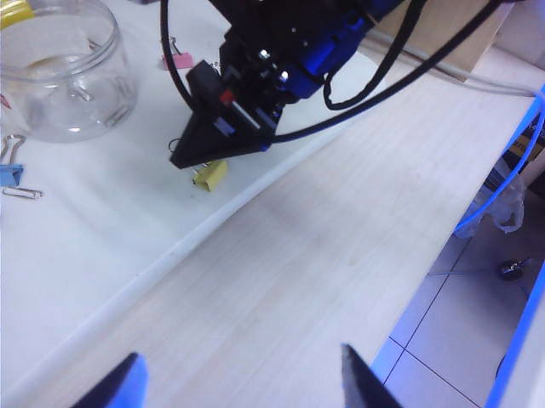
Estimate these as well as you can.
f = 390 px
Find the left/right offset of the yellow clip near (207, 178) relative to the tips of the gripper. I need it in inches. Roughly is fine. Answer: 2 to the left
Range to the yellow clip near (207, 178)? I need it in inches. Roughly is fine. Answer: 12
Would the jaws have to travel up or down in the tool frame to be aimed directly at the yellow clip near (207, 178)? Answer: down
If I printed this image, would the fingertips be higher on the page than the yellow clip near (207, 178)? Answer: no
